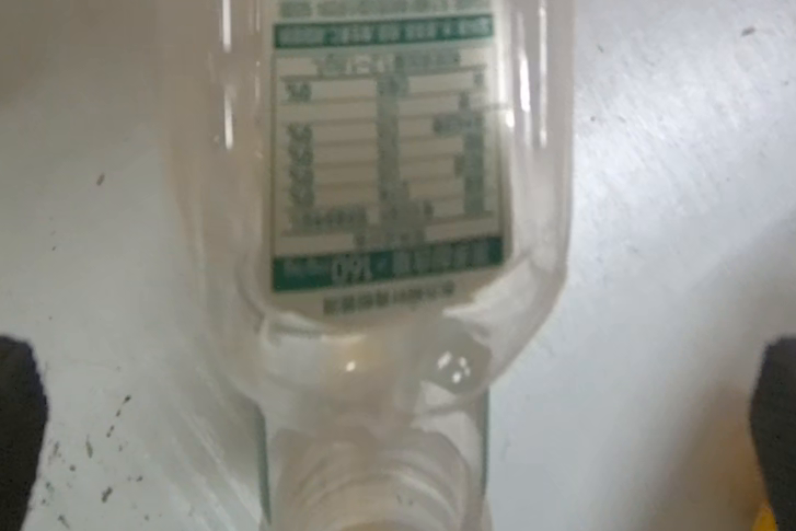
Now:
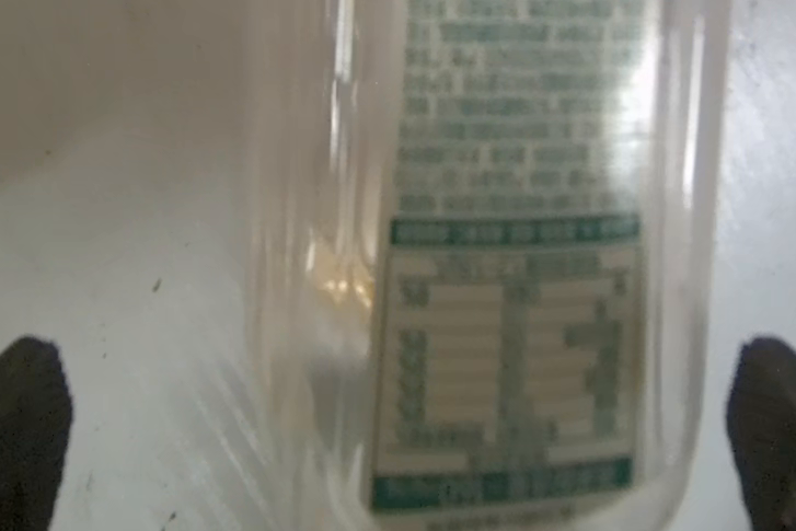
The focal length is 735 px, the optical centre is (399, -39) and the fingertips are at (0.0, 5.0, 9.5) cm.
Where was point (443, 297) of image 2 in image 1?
[323, 92]
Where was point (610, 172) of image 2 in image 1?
out of view
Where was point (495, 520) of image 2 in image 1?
[384, 297]
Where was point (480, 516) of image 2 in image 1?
[370, 293]
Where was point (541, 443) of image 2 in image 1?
[419, 223]
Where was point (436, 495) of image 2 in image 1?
[329, 273]
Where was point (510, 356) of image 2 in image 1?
[386, 144]
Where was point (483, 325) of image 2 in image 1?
[360, 117]
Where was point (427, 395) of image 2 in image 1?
[315, 182]
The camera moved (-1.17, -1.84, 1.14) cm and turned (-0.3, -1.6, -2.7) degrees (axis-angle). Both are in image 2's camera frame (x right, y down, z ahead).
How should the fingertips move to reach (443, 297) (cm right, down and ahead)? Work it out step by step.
Same point in image 1: (323, 92)
Lens distortion: small
Corrected for the turn = (323, 92) rotated by (0.3, 1.6, 2.7) degrees = (338, 84)
Shift in y = 84 - 297 = -213 px
Pixels from centre = 84 - (-39) = 123 px
Depth = (focal length * move down - pixels from centre * move ahead) / shift = (735 * (-1.84) - 123 * 1.14) / (-213) = (-1352.4 - 140.22) / (-213) = -1492.62 / (-213) = 7.0 cm
Right of the camera: about 0.4 cm
Down from the camera: about 3.0 cm
Offset = (right, down, depth) - fingertips = (0.4, 3.0, 7.0) - (0.0, 5.0, 9.5) = (0.4, -2.0, -2.5) cm
Between the fingers? no
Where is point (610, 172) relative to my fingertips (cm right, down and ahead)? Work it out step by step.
Same point in image 1: out of view, so can't triangulate
Depth by eye: about 7.5 cm
Right of the camera: about 2.2 cm
Down from the camera: about 2.0 cm
Offset = (right, down, depth) - fingertips = (2.2, 2.0, 7.5) - (0.0, 5.0, 9.5) = (2.2, -3.0, -2.0) cm
Between the fingers? no
